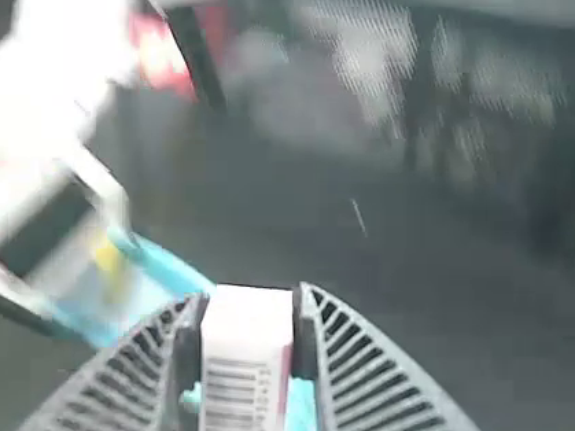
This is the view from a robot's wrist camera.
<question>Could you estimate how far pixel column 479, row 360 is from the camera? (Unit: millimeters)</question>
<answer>399</answer>
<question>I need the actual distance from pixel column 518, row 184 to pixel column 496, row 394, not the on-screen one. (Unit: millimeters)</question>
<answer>212</answer>
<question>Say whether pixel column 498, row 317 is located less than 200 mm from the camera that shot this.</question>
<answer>No.</answer>
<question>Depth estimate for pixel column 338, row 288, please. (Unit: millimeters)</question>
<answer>439</answer>
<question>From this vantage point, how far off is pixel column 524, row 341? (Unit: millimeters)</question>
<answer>412</answer>
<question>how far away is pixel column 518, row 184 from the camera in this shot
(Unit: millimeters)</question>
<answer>527</answer>
